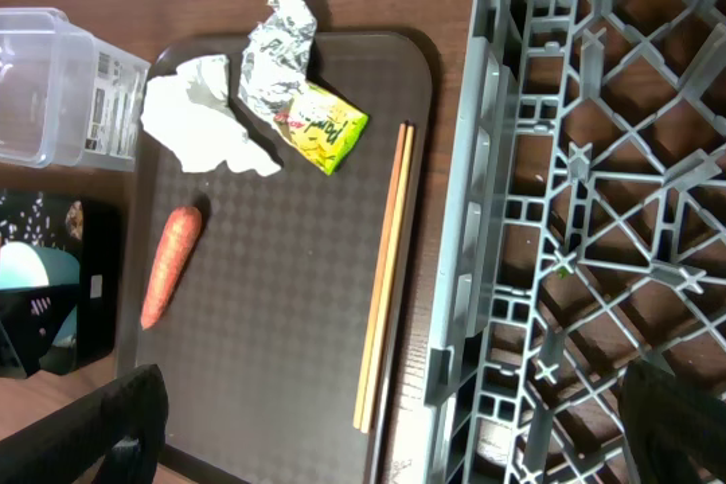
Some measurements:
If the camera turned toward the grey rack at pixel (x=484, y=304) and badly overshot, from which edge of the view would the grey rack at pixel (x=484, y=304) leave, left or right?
left
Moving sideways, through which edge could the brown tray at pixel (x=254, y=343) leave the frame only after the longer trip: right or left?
right
